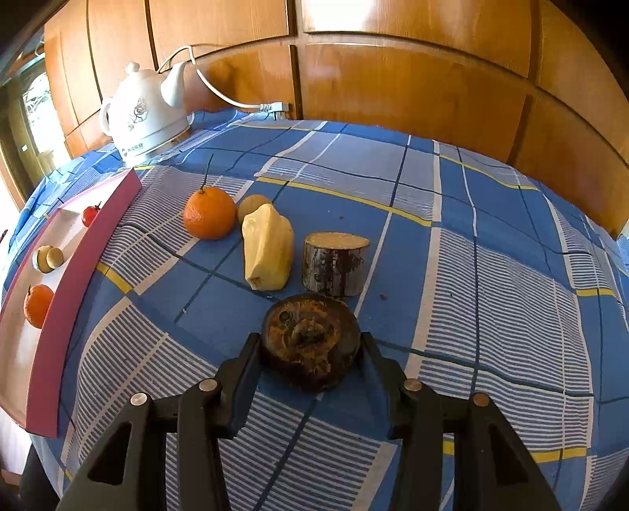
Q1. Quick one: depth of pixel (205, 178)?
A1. approx. 0.225 metres

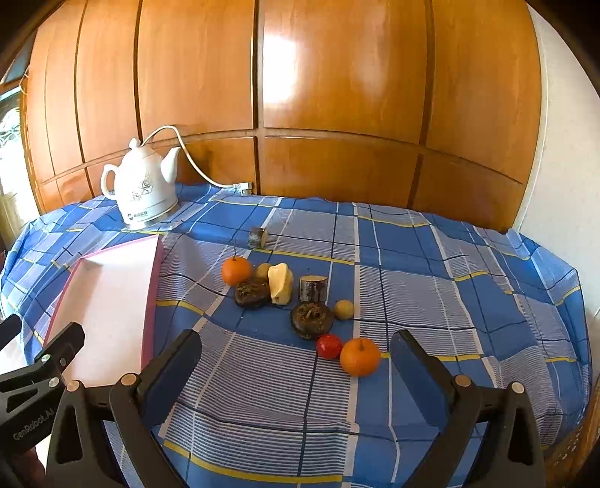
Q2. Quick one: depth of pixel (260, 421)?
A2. approx. 0.153 metres

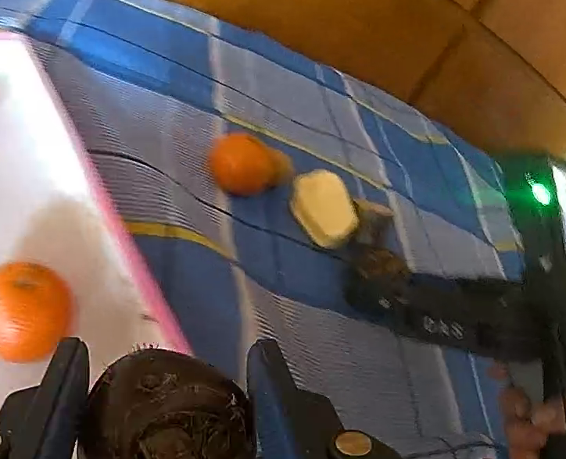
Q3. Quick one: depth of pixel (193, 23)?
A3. approx. 0.467 metres

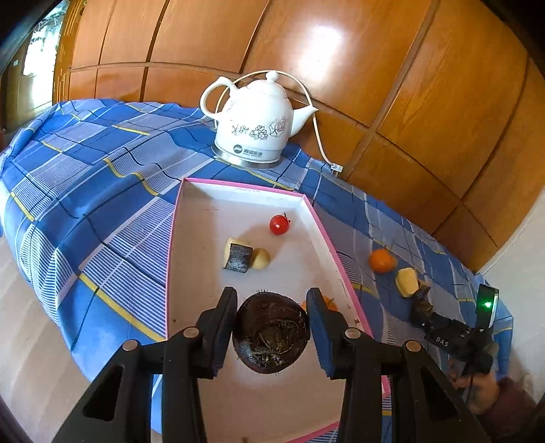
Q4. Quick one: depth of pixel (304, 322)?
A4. approx. 0.106 metres

